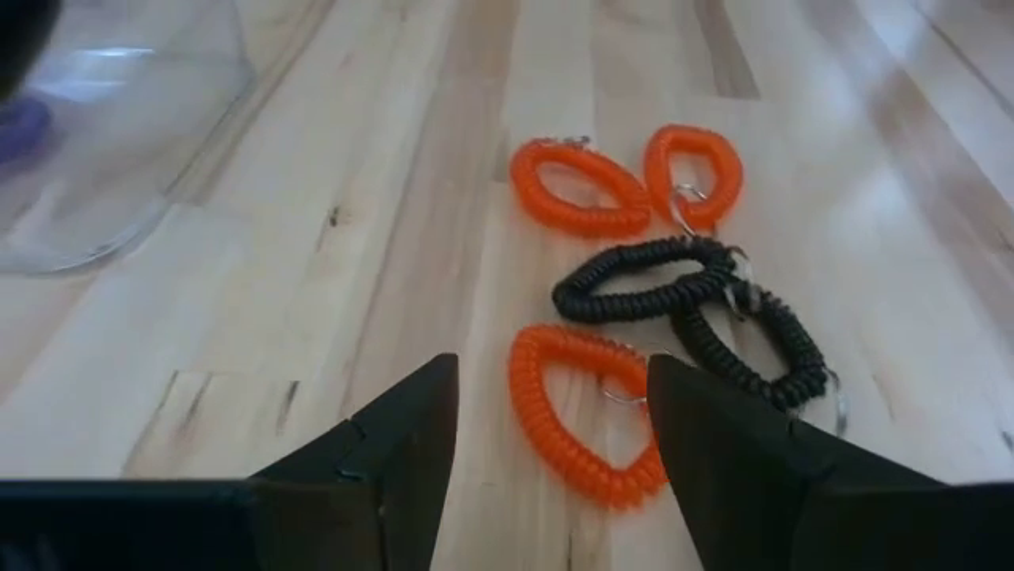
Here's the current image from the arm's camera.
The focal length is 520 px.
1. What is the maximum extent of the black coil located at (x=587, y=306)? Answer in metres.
0.06
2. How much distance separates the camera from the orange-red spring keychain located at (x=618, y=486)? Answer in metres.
0.14
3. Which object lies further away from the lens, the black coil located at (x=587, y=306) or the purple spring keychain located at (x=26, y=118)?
purple spring keychain
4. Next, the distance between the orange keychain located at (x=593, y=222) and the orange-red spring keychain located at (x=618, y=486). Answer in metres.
0.10
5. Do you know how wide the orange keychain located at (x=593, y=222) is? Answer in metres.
0.05
